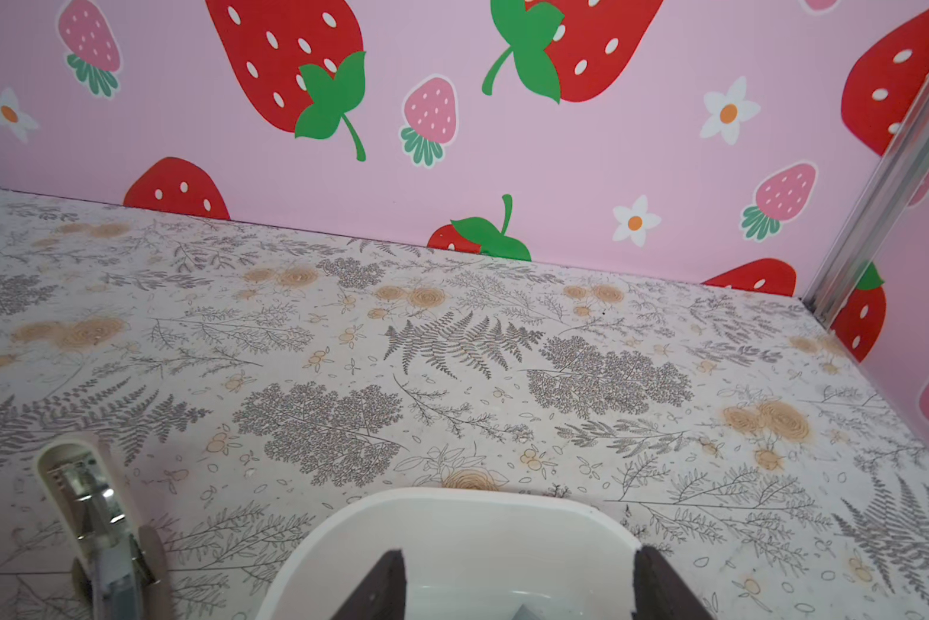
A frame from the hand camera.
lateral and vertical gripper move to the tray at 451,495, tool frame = left by 3.1cm; down by 5.9cm
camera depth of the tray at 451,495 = 19.1cm
